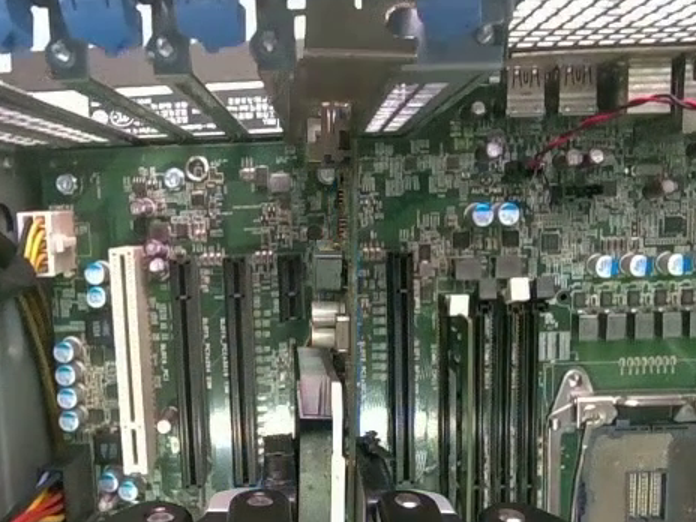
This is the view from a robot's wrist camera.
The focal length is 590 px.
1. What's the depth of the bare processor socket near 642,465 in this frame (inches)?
Maybe 9.4 in.
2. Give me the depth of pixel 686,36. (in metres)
It's 0.183 m away.
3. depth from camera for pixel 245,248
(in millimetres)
The depth is 224 mm.
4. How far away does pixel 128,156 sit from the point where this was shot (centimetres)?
The depth is 21.9 cm.
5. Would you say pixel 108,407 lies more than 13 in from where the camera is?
no
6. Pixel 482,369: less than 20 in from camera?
yes
